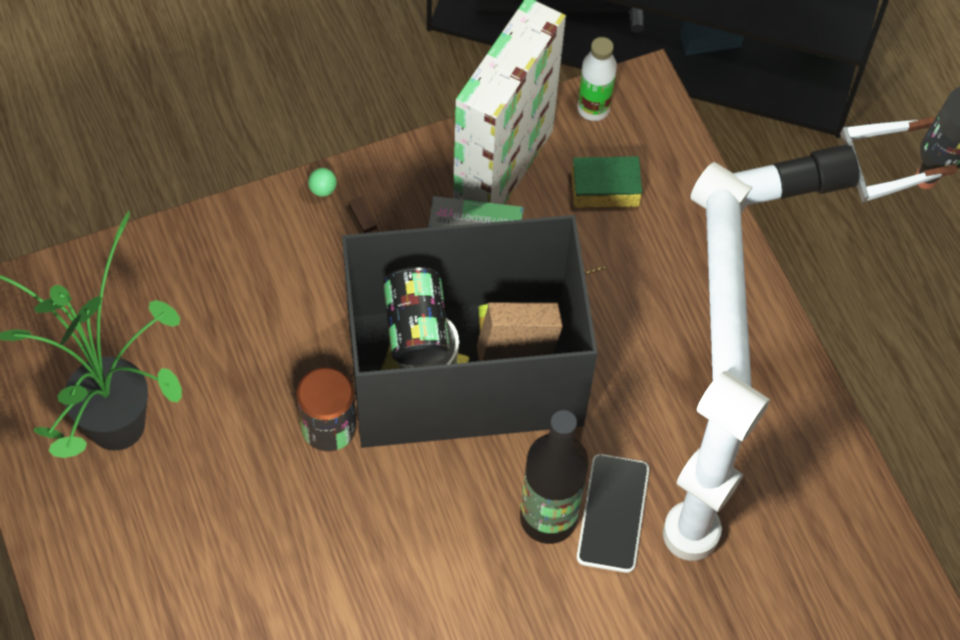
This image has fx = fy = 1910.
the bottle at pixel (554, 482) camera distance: 2.30 m
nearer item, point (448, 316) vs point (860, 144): Point (448, 316)
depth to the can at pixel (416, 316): 2.40 m
